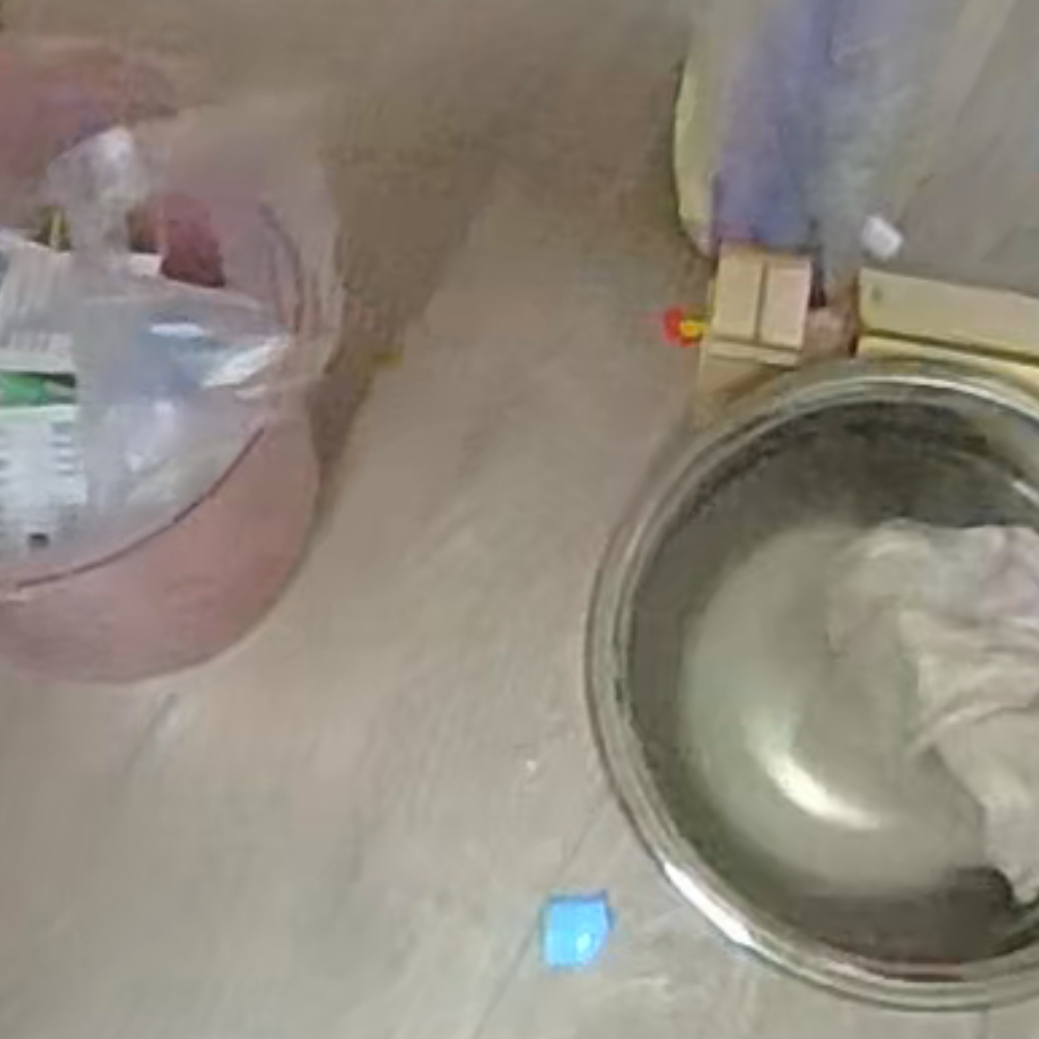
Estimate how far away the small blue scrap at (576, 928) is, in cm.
57.9
